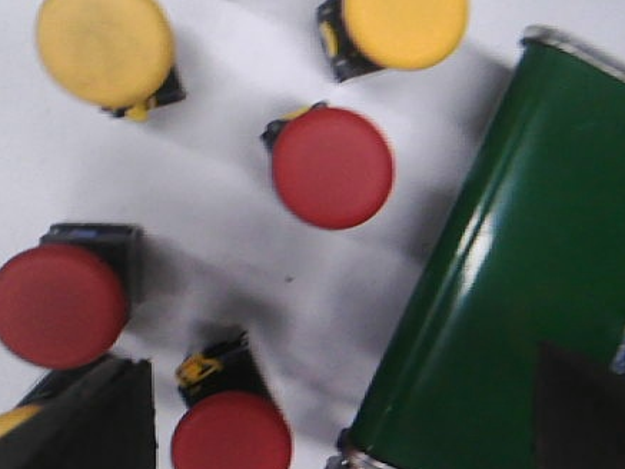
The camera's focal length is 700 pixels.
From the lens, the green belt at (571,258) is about 231 mm away.
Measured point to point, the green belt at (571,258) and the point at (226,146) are 139 mm apart.
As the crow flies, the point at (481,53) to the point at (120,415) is 233 mm.
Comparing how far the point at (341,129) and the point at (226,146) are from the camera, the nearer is the point at (341,129).
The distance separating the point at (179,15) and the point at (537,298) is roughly 171 mm.
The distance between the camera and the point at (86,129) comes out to 279 mm.
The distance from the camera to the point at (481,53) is 290 mm.
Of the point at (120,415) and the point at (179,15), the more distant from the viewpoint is the point at (179,15).
